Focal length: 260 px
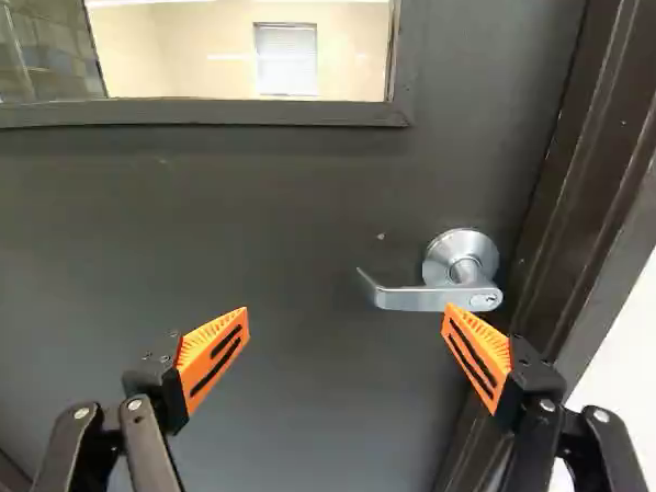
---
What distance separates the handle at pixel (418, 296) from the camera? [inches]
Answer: 9.5in.
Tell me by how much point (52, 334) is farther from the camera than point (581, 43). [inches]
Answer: 6.5in.
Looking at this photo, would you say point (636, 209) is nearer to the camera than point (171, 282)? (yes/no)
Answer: Yes.
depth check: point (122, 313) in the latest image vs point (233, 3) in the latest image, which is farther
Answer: Point (122, 313) in the latest image.
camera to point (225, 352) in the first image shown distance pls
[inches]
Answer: 6.2in.
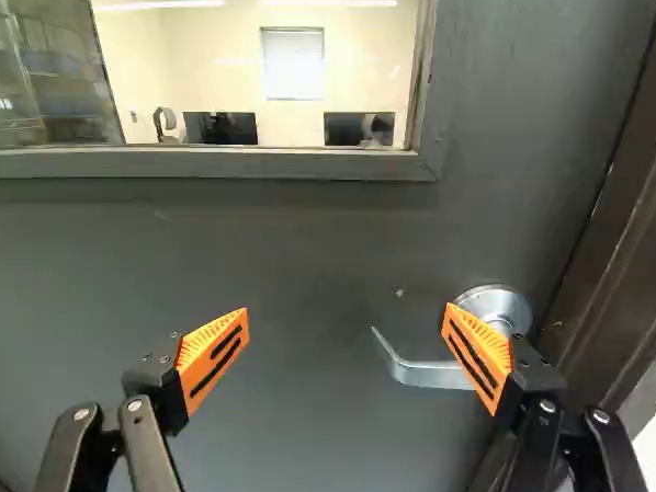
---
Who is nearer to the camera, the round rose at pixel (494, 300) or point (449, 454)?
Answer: The round rose at pixel (494, 300).
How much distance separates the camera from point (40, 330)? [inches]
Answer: 12.3in.
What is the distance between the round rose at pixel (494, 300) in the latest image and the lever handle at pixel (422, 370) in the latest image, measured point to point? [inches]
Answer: 4.0in.
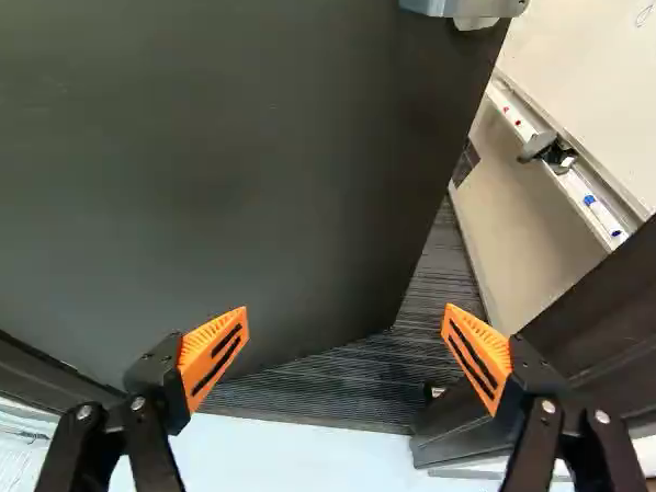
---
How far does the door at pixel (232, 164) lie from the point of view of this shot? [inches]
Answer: 15.6in.
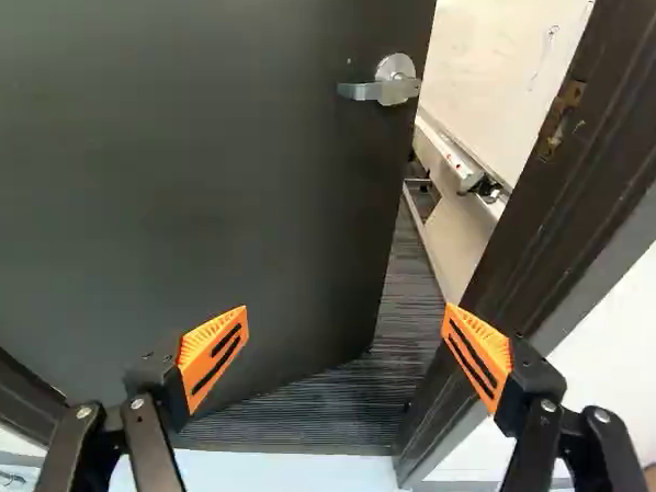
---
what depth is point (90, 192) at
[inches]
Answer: 17.4in.
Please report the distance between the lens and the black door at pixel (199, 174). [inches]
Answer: 18.8in.
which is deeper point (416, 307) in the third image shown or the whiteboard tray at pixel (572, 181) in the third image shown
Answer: Point (416, 307) in the third image shown.
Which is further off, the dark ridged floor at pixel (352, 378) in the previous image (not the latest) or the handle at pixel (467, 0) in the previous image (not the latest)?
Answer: The dark ridged floor.
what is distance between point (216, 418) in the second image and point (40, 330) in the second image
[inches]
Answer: 9.3in.
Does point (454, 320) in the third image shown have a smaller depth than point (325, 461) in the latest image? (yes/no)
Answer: Yes.
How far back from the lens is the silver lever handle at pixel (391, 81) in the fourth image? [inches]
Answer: 17.9in.
